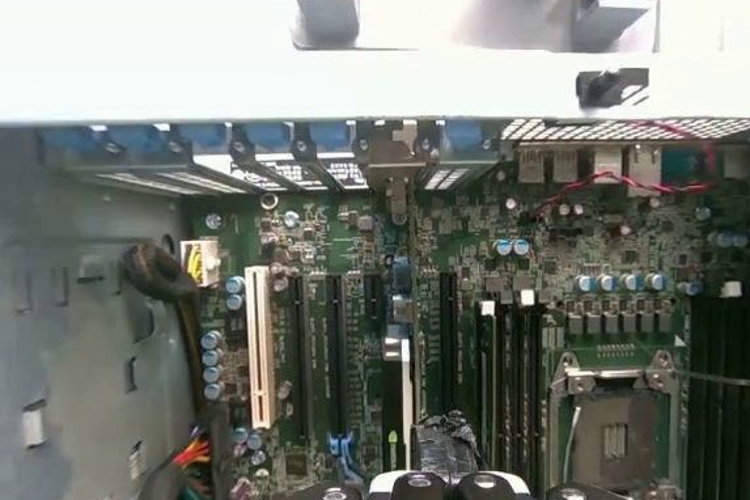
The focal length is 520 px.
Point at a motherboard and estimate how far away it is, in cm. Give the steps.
Position in the image: (530, 291)
Edge pixels: (202, 320), (690, 330)
Size in the image = √((690 − 202)² + (330 − 320)²) = 488 px
Actual size ≈ 27.4 cm
Depth = focal length × actual size / size in the image = 520 × 27.4 / 488 = 29.2 cm
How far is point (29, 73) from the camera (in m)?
0.125
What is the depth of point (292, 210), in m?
0.279
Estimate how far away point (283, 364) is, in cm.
28.4
